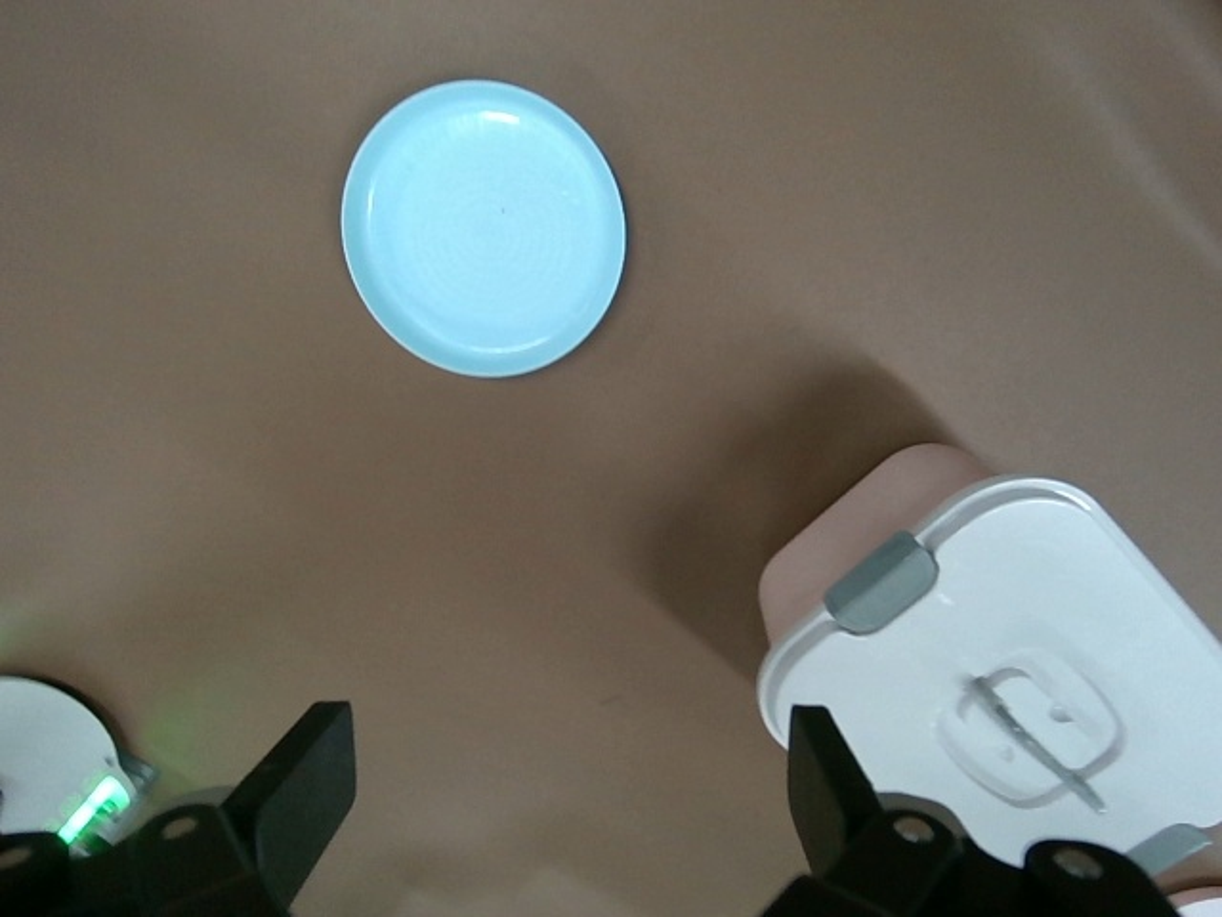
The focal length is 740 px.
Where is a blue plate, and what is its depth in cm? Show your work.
Pixel: (482, 220)
Opposite edges: (484, 81), (484, 375)
Span in the image = 375 - 81 = 294 px
Real span: about 18.7 cm
Distance = focal length * real span / span in the image = 740 * 18.7 / 294 = 47.1 cm
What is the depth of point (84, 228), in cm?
49.6
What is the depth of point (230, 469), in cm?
56.1
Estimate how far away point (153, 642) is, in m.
0.616
